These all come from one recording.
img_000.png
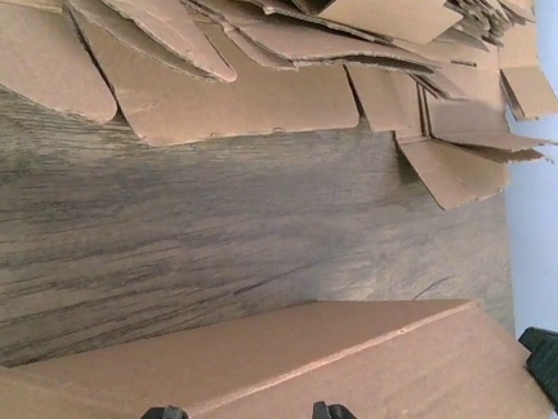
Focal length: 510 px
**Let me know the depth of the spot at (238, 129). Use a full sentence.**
From the viewpoint of this photo, the spot at (238, 129) is 22.5 cm away.

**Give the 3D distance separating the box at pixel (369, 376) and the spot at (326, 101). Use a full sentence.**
The direct distance between the box at pixel (369, 376) and the spot at (326, 101) works out to 17.6 cm.

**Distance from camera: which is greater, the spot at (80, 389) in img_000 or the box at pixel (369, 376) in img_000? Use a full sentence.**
Of the spot at (80, 389) in img_000 and the box at pixel (369, 376) in img_000, the more distant from the viewpoint is the box at pixel (369, 376) in img_000.

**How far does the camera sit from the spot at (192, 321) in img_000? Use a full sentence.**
The depth of the spot at (192, 321) in img_000 is 21.8 cm.

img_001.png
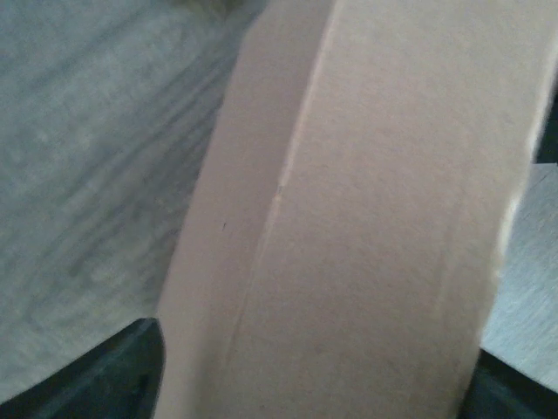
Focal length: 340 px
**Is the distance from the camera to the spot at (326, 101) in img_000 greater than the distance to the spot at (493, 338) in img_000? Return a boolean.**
True

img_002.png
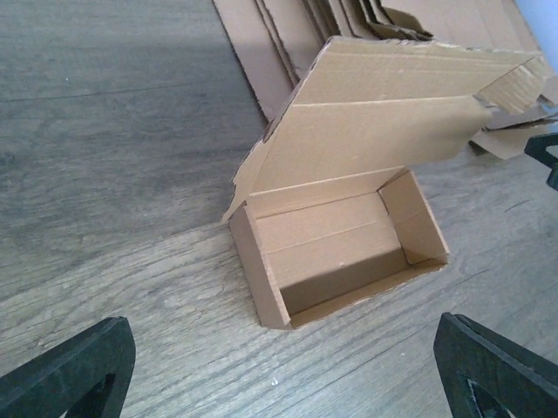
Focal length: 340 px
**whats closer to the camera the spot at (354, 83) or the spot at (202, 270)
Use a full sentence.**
In this photo, of the spot at (354, 83) and the spot at (202, 270), the one closer to the camera is the spot at (354, 83).

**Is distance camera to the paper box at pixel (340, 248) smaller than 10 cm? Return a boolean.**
False

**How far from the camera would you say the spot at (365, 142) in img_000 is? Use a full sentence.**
Measured from the camera, the spot at (365, 142) in img_000 is 34.3 cm away.

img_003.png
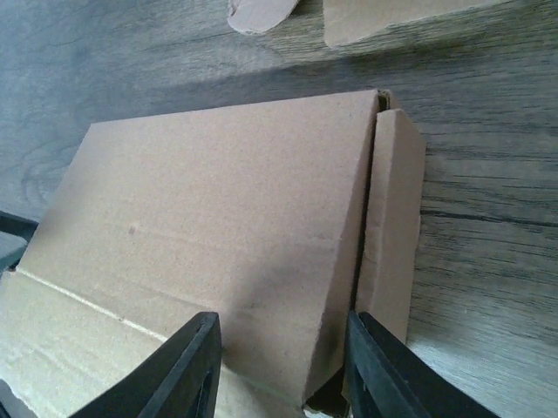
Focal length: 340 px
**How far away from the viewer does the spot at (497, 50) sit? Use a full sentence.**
The spot at (497, 50) lies at roughly 12.8 cm from the camera.

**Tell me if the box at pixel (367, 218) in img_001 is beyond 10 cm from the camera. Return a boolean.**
False

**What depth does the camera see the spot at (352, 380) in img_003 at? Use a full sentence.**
Measured from the camera, the spot at (352, 380) in img_003 is 8.6 cm away.

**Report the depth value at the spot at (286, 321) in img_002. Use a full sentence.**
The spot at (286, 321) in img_002 lies at roughly 23.4 cm from the camera.

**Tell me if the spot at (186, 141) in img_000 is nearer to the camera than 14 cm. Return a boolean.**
False

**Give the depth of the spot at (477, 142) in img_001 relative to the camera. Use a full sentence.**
The camera is separated from the spot at (477, 142) in img_001 by 7.6 cm.

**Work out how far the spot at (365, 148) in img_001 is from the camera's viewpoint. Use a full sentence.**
Seen from the camera, the spot at (365, 148) in img_001 lies at a depth of 7.3 cm.

